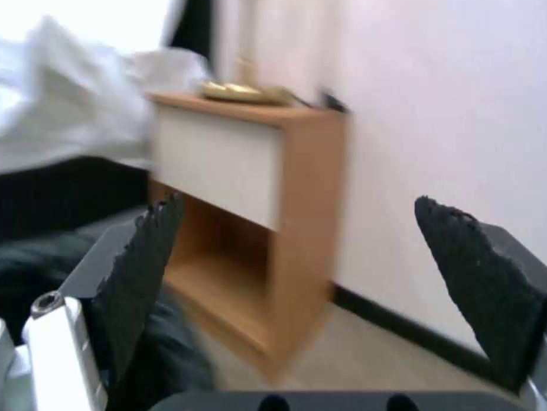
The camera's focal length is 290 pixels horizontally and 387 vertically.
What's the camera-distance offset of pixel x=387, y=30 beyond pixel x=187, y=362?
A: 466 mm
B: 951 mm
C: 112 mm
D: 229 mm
A: 466 mm
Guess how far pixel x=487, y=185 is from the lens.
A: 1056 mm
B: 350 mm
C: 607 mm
C: 607 mm
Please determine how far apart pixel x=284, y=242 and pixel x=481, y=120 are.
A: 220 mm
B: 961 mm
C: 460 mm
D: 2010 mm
C: 460 mm
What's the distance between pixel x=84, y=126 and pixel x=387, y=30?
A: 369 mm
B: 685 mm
B: 685 mm
